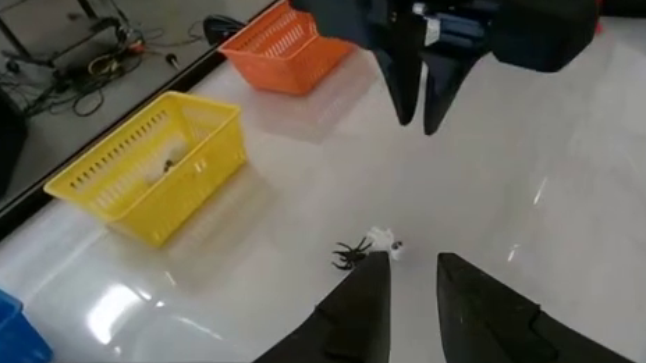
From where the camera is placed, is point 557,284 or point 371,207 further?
point 371,207

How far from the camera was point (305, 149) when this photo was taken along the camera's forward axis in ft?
1.504

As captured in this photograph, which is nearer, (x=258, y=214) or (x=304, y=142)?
(x=258, y=214)

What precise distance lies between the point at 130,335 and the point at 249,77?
1.056ft

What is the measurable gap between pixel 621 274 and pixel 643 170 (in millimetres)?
103

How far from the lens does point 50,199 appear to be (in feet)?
1.687

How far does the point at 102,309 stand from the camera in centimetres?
37.9

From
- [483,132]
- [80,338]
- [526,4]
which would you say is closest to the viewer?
[526,4]

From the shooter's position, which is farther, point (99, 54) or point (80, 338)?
point (99, 54)

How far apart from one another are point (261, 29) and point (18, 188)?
2159mm

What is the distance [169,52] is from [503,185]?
2.900 meters

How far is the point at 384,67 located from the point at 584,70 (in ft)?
0.848

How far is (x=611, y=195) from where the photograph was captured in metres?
0.315

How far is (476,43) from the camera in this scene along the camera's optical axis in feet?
0.807

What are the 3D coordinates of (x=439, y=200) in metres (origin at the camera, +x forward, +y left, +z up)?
(0.360, -0.095, -0.016)

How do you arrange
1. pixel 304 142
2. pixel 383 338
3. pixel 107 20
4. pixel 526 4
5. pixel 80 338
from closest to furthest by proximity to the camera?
1. pixel 383 338
2. pixel 526 4
3. pixel 80 338
4. pixel 304 142
5. pixel 107 20

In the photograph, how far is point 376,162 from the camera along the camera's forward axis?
41.5 centimetres

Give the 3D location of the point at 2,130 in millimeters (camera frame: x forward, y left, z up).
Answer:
(2413, 1581, 253)

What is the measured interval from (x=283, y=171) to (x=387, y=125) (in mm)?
113

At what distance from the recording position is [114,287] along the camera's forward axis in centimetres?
39.3

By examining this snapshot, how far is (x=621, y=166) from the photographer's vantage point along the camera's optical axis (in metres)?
0.331

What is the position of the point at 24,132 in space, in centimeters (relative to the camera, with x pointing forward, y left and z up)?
(257.7, 157.9, 25.7)

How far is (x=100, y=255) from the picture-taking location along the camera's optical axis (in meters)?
0.427
